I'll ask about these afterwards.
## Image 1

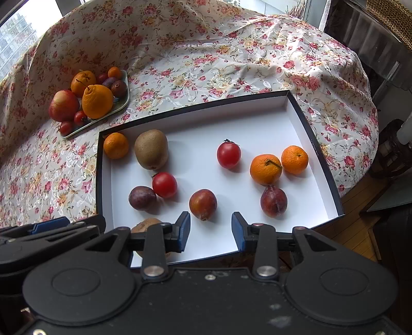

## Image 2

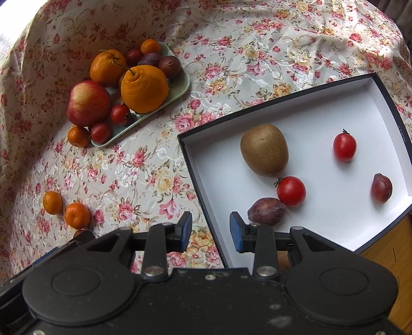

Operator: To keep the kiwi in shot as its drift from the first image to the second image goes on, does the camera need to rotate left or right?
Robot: right
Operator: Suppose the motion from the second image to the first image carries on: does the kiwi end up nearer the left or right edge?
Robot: left
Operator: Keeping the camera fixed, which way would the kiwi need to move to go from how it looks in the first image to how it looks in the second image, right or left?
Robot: right
